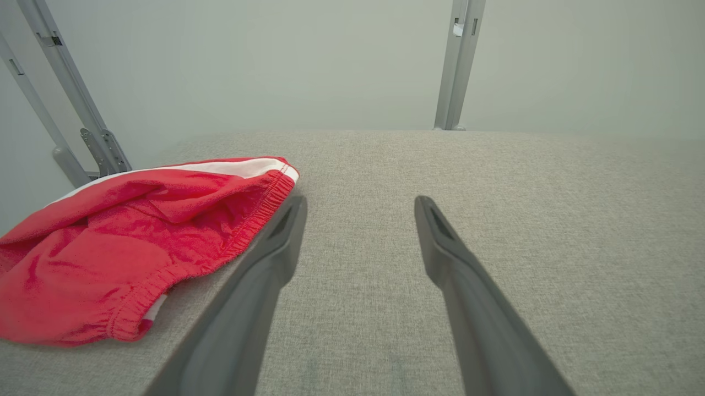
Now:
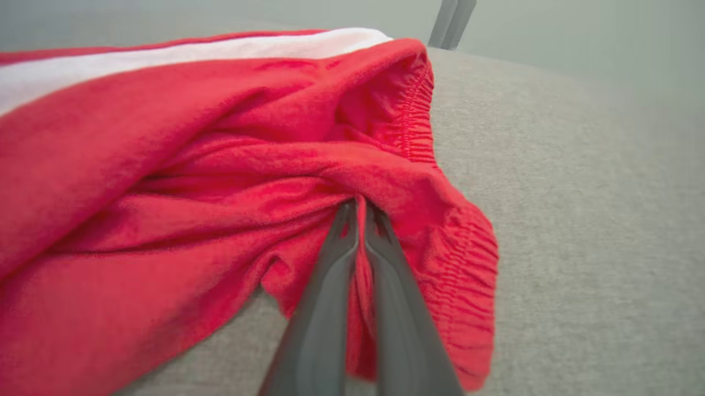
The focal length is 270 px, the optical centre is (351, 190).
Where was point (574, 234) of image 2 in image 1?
[494, 219]
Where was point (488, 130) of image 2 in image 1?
[449, 172]
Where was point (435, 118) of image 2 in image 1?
[415, 170]
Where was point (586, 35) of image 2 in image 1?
[564, 98]
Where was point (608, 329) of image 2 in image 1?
[507, 260]
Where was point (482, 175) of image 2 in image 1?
[440, 195]
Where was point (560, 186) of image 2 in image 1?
[491, 197]
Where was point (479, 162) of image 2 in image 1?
[439, 189]
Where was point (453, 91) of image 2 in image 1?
[429, 154]
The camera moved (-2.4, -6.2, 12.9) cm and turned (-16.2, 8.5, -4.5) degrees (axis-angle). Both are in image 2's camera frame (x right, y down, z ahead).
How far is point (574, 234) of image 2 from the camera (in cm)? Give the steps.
Same point in image 1: (494, 219)
Lens distortion: small
Corrected for the turn = (494, 219) rotated by (16.2, -8.5, 4.5) degrees = (447, 152)
Disparity in x = 447 − 574 = -127 px
Pixels from centre = 447 − 351 = 96 px
Depth = (focal length × move right − pixels from centre × move ahead) ÷ disparity = (270 × (-2.4) − 96 × 12.9) ÷ (-127) = (-648 − 1238.4) ÷ (-127) = -1886.4 ÷ (-127) = 14.9 cm
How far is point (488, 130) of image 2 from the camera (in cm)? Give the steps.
Same point in image 1: (449, 172)
Lens distortion: small
Corrected for the turn = (449, 172) rotated by (16.2, -8.5, 4.5) degrees = (414, 101)
Disparity in x = 414 − 488 = -74 px
Pixels from centre = 414 − 351 = 63 px
Depth = (focal length × move right − pixels from centre × move ahead) ÷ disparity = (270 × (-2.4) − 63 × 12.9) ÷ (-74) = (-648 − 812.7) ÷ (-74) = -1460.7 ÷ (-74) = 19.7 cm
